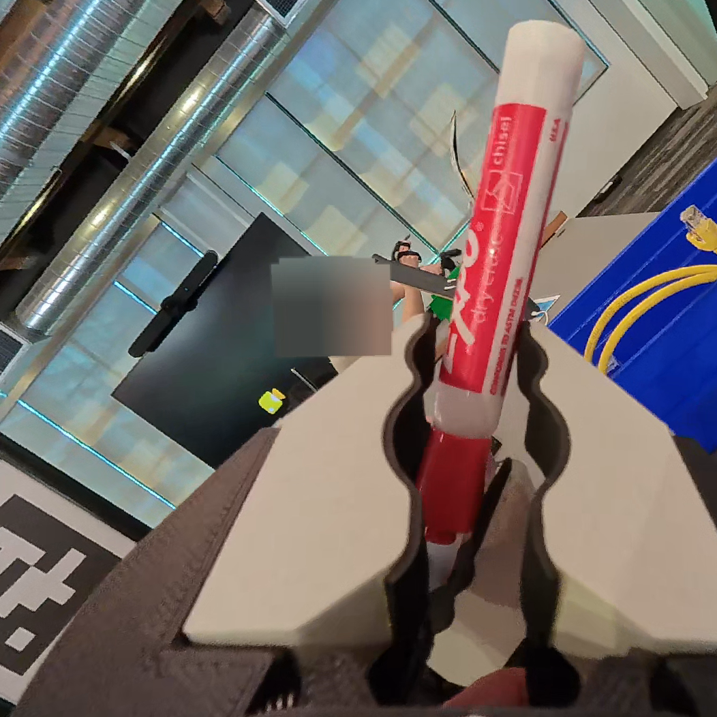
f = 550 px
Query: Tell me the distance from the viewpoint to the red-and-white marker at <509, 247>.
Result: 4.6in
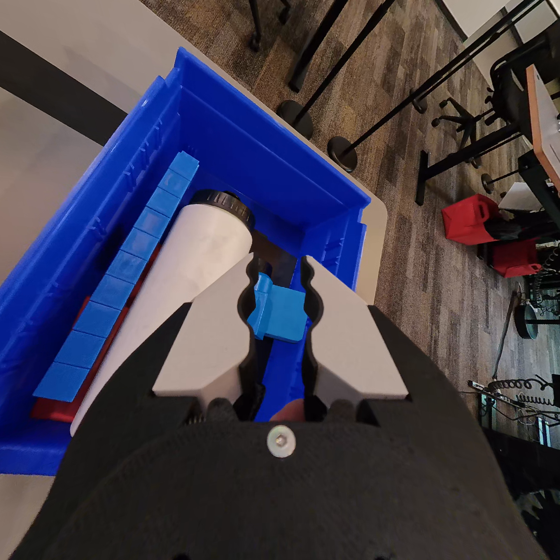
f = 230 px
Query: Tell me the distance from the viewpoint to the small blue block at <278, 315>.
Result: 8.9in
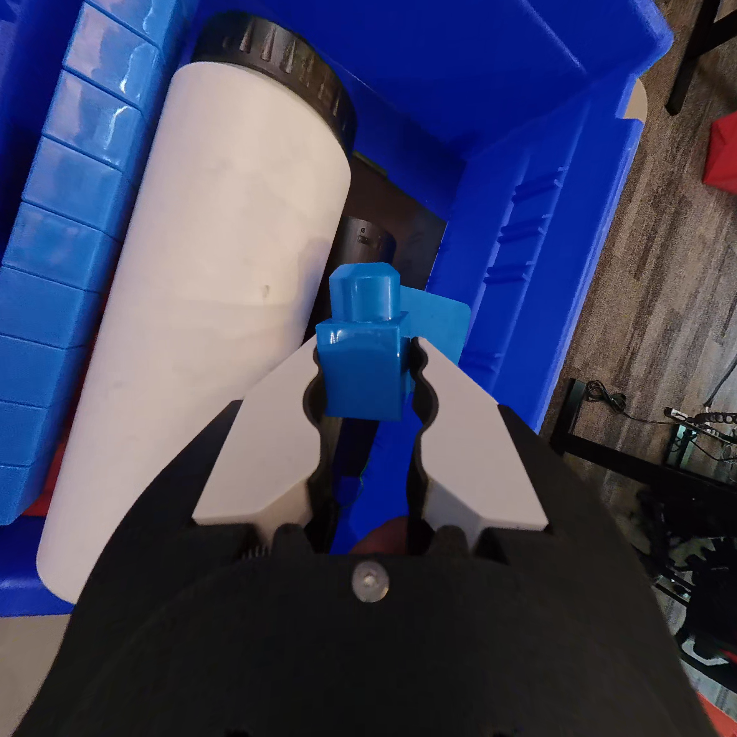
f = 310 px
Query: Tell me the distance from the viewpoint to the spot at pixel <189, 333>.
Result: 4.1in
